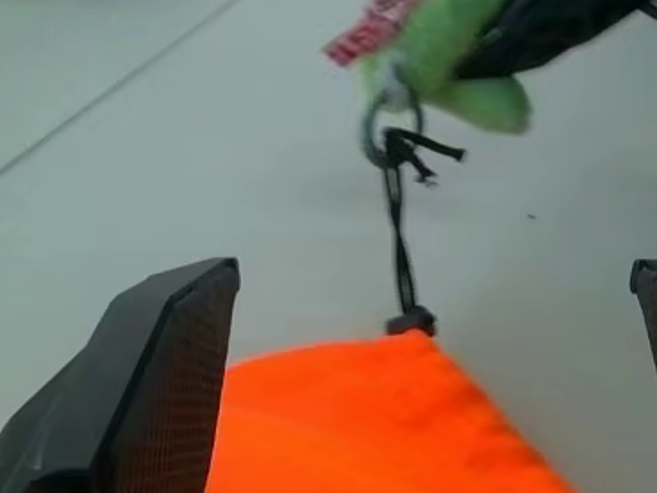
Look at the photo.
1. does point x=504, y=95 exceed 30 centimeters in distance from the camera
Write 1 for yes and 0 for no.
0
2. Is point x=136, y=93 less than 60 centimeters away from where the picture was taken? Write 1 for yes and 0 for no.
1
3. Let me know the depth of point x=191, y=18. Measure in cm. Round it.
44 centimeters
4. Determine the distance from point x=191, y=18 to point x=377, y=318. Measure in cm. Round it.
29 centimeters
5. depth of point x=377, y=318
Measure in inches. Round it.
9 inches
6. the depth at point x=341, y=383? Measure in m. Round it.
0.20 meters
